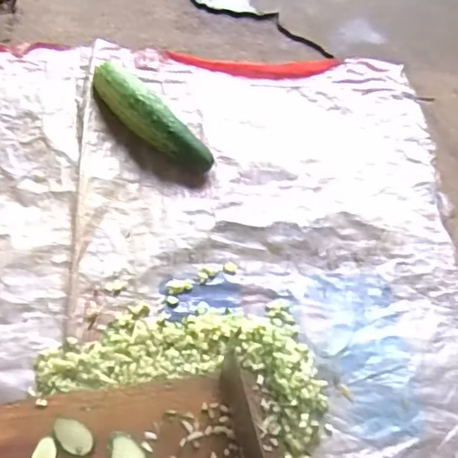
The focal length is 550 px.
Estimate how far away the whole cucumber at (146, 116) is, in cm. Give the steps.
Endpoints: (94, 69), (208, 170)
True size ≈ 24.1 cm
Size in the image = √((208 - 94)² + (170 - 69)²) = 152 px
Depth = focal length · true size / size in the image = 550 · 24.1 / 152 = 87.2 cm
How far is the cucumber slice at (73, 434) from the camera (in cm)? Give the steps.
Endpoints: (54, 437), (93, 437)
True size ≈ 4.5 cm
Size in the image = 93 - 54 = 39 px
Depth = focal length · true size / size in the image = 550 · 4.5 / 39 = 63.5 cm
